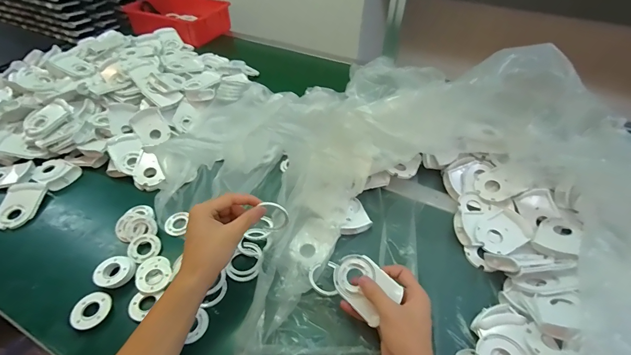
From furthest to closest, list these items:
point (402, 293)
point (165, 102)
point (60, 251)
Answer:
point (165, 102) > point (60, 251) > point (402, 293)

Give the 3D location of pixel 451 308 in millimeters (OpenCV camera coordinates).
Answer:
(183, 176, 429)

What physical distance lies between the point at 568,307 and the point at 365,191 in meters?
0.315

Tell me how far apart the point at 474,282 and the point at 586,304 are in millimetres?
135

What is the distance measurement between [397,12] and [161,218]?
2.538ft

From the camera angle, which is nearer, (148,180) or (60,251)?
(60,251)

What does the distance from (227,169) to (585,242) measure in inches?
19.50

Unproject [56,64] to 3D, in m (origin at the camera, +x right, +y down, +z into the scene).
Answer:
(-0.583, -0.253, 0.718)

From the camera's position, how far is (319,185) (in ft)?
1.674

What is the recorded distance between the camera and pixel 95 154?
1.954ft

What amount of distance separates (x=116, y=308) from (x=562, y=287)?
0.566m

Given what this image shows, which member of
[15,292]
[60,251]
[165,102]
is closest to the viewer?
[15,292]

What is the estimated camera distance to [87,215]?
0.525 metres

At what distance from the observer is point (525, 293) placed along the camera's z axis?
40.4 cm

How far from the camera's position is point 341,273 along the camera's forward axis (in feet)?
1.310

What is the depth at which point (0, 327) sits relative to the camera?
1149 millimetres

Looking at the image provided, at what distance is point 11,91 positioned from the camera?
726 mm

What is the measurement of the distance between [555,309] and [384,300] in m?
0.211

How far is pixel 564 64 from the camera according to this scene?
0.463 metres

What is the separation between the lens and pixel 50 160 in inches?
23.92

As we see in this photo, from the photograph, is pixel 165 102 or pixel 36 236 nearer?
pixel 36 236

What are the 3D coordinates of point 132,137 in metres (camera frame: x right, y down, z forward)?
(-0.351, -0.078, 0.613)

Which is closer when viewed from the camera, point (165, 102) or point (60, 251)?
point (60, 251)
